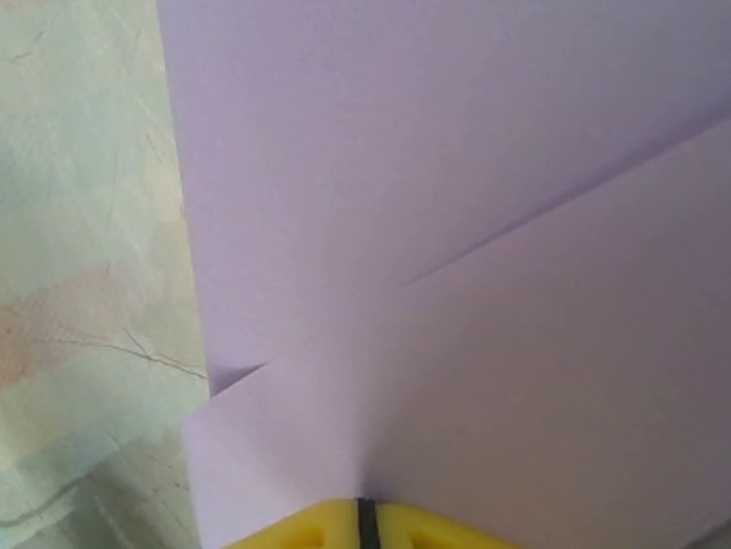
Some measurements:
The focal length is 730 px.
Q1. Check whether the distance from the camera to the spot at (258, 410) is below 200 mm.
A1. yes

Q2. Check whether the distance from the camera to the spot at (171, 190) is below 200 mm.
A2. yes

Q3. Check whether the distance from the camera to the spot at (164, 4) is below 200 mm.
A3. yes

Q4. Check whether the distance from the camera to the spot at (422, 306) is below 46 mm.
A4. no

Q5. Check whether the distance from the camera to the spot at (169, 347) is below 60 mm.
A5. no

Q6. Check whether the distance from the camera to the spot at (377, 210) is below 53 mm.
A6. no

